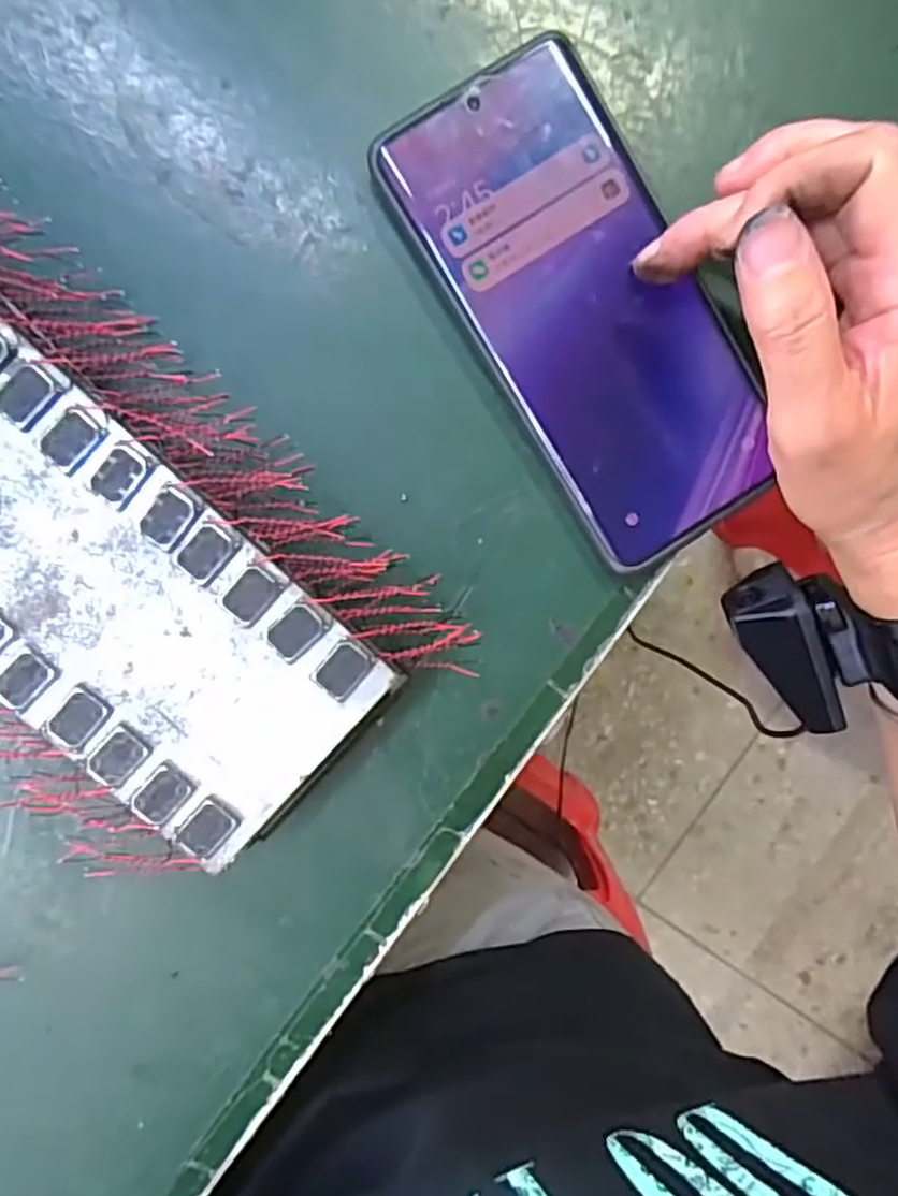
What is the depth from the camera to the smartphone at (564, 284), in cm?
26.4
